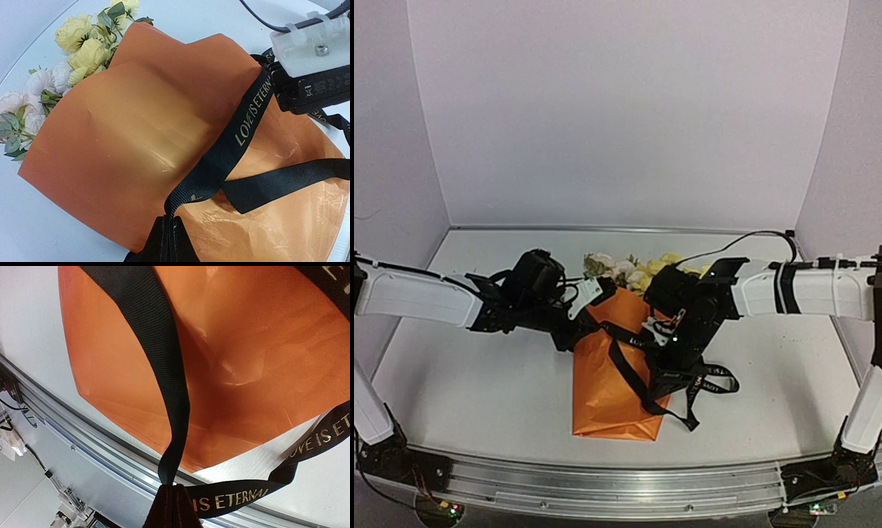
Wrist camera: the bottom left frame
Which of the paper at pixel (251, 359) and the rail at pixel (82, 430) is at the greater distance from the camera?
the rail

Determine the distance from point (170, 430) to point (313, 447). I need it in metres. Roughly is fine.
0.11 metres

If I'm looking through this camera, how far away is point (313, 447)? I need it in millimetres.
113 millimetres

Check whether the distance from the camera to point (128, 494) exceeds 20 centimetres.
yep

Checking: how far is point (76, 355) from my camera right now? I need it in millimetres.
134 millimetres

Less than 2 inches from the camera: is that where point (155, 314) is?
nope

